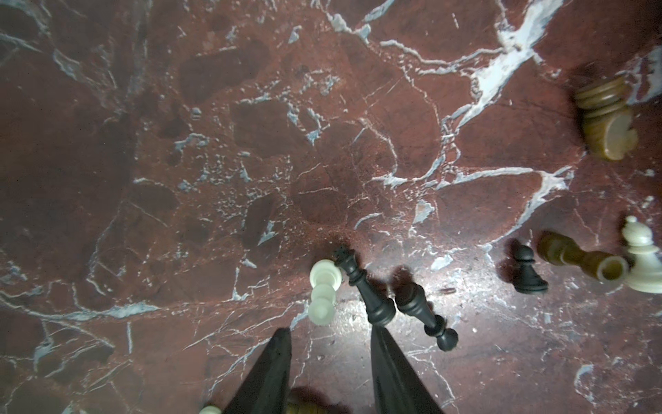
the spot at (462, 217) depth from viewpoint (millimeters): 136
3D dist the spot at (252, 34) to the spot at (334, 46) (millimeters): 45
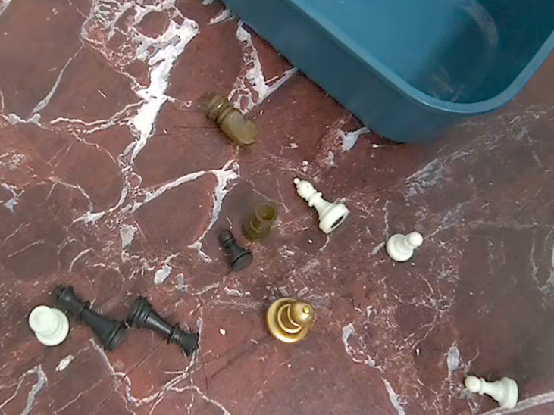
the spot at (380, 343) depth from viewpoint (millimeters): 328
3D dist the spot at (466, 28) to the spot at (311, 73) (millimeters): 136
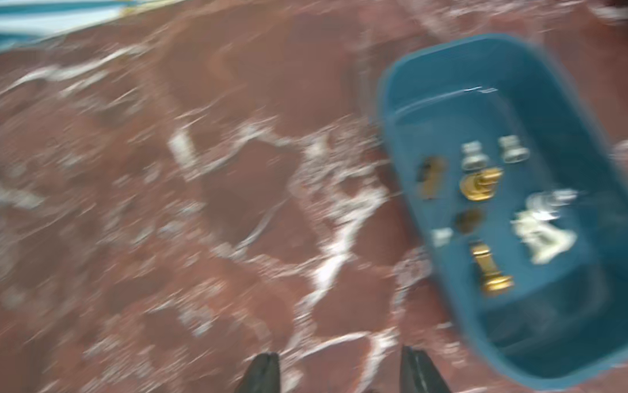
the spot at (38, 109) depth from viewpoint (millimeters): 364
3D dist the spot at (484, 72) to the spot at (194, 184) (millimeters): 288
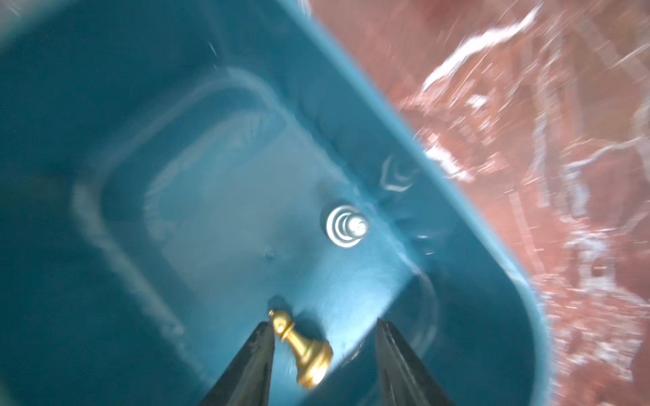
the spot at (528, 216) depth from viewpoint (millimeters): 173
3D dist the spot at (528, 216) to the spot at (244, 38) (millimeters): 229
